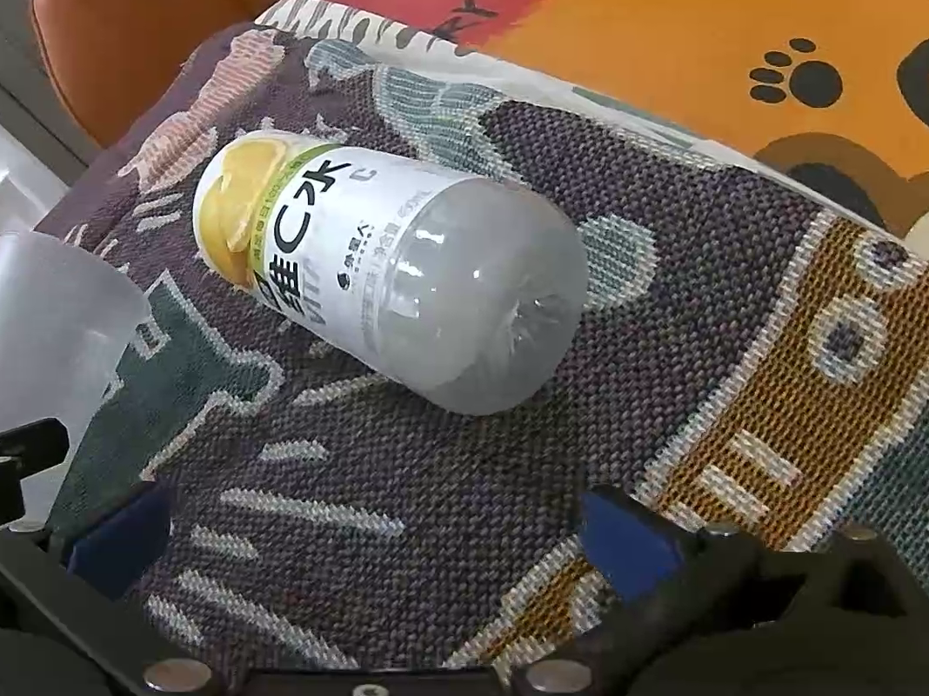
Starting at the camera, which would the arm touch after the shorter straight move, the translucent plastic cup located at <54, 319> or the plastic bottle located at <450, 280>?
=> The plastic bottle
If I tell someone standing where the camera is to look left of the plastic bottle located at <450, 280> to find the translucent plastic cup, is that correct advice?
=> Yes
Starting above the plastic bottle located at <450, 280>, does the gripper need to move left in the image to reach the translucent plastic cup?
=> Yes
